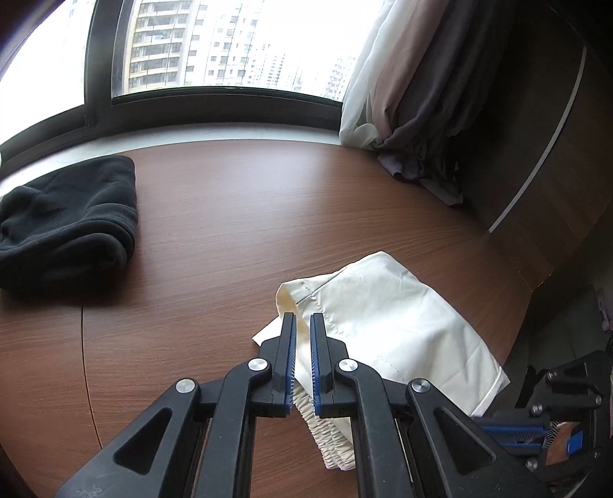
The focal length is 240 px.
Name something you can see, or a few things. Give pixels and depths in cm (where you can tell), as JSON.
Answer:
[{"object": "dark wall panel", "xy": [556, 153]}, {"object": "folded black garment", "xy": [73, 218]}, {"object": "brown wooden table", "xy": [238, 215], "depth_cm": 30.5}]

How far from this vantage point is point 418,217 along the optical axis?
18.27 inches

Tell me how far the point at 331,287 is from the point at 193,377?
14.2 centimetres

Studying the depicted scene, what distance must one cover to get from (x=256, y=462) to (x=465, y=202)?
2.840 ft

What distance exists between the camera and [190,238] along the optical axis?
10.15 inches

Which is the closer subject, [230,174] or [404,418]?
[404,418]

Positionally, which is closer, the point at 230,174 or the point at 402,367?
the point at 402,367

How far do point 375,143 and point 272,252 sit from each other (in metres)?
0.508

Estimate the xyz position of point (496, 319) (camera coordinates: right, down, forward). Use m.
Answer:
(0.370, 0.114, 0.339)

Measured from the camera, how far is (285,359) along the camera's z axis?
0.284 feet

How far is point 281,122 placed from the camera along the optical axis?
57.6 cm

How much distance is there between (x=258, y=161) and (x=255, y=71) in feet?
0.999

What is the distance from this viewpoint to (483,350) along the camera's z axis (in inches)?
7.16

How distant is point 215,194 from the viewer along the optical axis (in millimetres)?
319

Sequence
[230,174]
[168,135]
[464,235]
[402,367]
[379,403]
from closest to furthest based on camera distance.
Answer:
[379,403] → [402,367] → [230,174] → [168,135] → [464,235]

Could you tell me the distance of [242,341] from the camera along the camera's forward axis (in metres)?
0.204

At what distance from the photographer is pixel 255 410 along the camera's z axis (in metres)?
0.067

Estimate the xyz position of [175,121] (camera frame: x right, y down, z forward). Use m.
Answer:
(-0.307, -0.330, 0.431)
